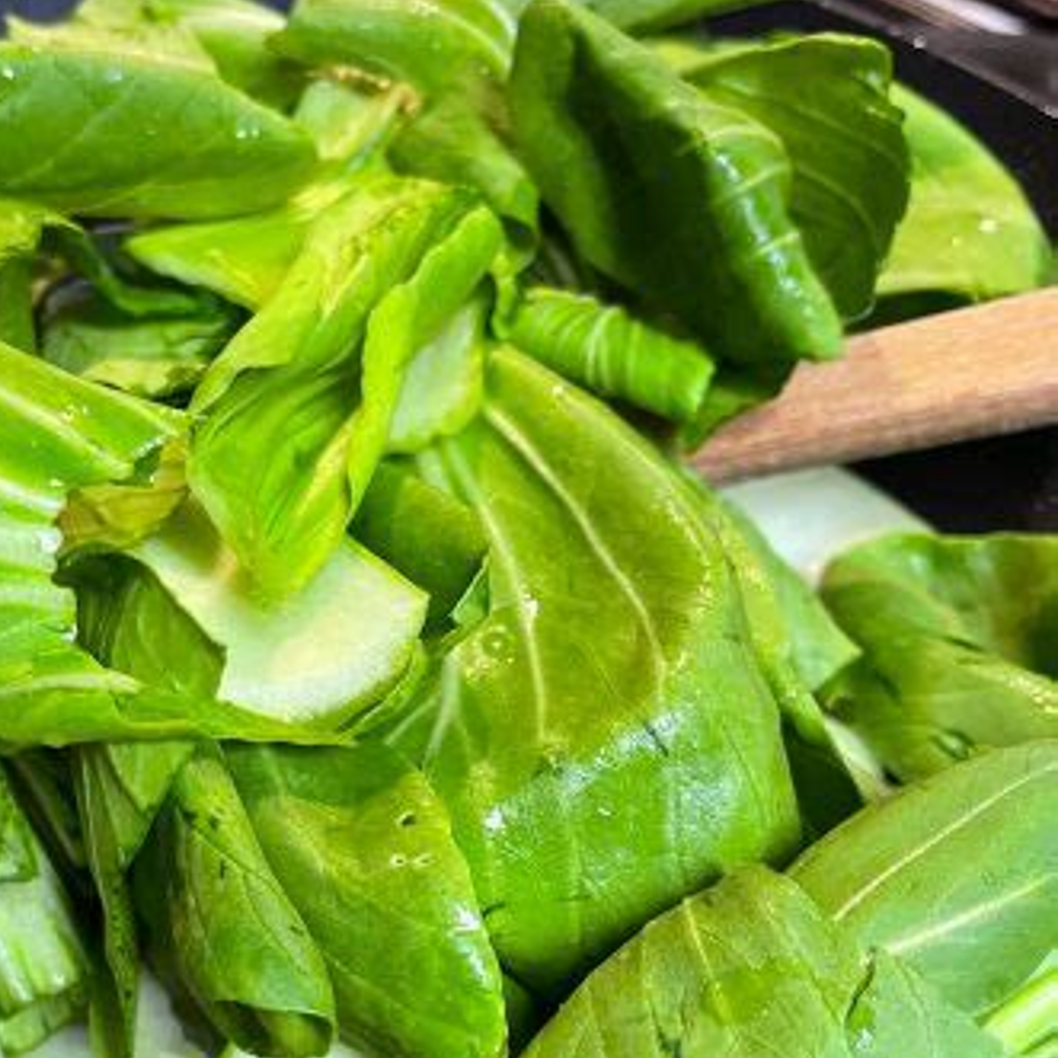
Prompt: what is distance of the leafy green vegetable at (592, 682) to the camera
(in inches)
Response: Approximately 17 inches.

